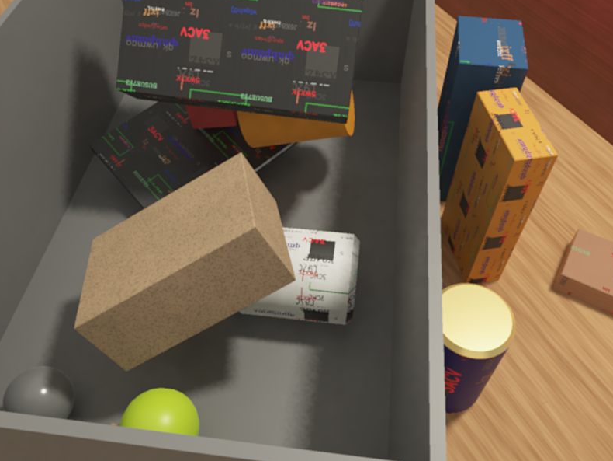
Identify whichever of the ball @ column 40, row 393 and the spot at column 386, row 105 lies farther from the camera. spot at column 386, row 105
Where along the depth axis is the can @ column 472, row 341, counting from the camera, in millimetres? 425
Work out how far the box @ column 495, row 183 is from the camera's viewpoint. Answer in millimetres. 494
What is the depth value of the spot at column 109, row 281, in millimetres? 449
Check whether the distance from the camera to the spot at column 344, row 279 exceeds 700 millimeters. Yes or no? no
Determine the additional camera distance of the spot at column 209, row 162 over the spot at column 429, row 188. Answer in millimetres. 265
